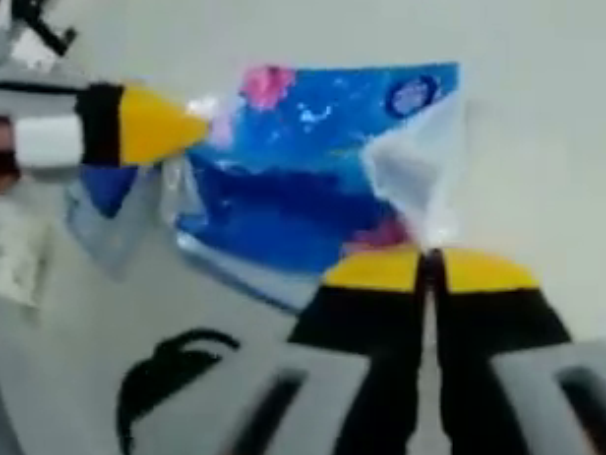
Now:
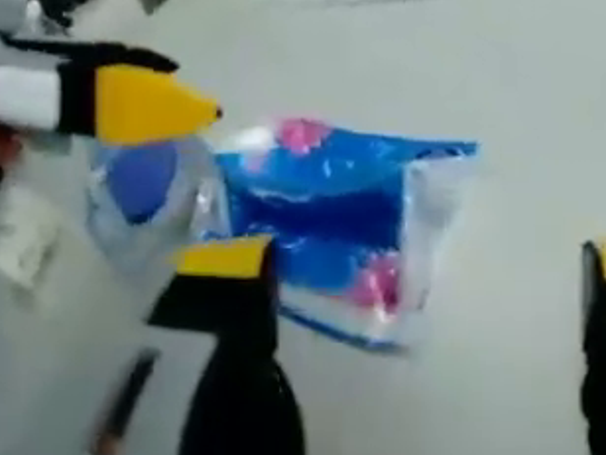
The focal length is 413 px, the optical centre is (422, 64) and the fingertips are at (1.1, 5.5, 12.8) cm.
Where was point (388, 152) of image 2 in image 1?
[358, 93]
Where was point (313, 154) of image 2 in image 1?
[280, 107]
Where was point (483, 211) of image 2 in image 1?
[476, 149]
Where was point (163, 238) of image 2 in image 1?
[137, 226]
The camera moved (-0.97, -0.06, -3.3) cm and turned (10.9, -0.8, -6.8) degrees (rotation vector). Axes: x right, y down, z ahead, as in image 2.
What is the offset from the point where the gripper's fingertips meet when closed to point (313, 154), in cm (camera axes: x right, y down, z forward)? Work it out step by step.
In image 1: (280, 107)
Lens distortion: small
Without the rotation = (280, 107) rotated by (-10.9, 0.8, 6.8) degrees = (273, 171)
Disparity in x = 273 − 313 = -40 px
Pixels from centre = 273 − 422 = -149 px
Depth = (focal length × move right − pixels from centre × move ahead) ÷ disparity = (413 × (-0.97) − (-149) × (-3.3)) ÷ (-40) = (-400.61 − 491.7) ÷ (-40) = -892.31 ÷ (-40) = 22.3 cm
Right of the camera ≈ -6.1 cm
Down from the camera ≈ 5.0 cm
From the fingertips = (right, down, depth) − fingertips = (-6.1, 5.0, 22.3) − (1.1, 5.5, 12.8) = (-7.2, -0.5, 9.5) cm
Between the fingers? no
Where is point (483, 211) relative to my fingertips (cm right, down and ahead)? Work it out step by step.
In image 1: (476, 149)
Lens distortion: too large to triangulate
Depth ≈ 17.6 cm
Right of the camera ≈ 2.7 cm
Down from the camera ≈ 6.6 cm
From the fingertips = (right, down, depth) − fingertips = (2.7, 6.6, 17.6) − (1.1, 5.5, 12.8) = (1.6, 1.1, 4.8) cm
Between the fingers? no
